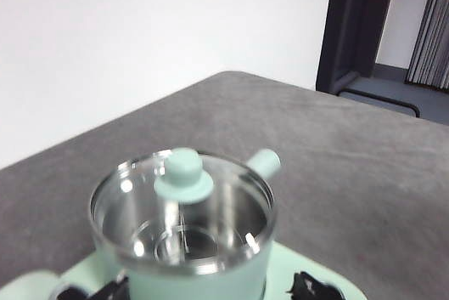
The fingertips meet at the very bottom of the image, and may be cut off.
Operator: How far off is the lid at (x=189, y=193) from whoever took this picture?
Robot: 31 centimetres
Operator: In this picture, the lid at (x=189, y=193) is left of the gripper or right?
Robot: left
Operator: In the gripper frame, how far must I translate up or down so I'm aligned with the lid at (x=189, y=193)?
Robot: 4 centimetres down
